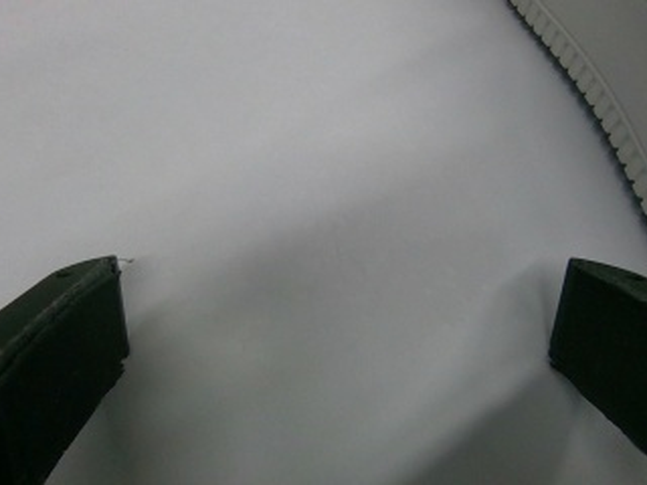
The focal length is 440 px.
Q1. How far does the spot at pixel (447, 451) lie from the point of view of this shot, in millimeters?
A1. 87

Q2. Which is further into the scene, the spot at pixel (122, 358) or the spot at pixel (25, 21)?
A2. spot at pixel (25, 21)

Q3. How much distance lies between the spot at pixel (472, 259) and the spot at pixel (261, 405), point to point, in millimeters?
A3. 56

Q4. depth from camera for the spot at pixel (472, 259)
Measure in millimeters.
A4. 101

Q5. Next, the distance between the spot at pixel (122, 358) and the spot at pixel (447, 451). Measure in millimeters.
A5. 67

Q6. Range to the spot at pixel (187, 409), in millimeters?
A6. 86

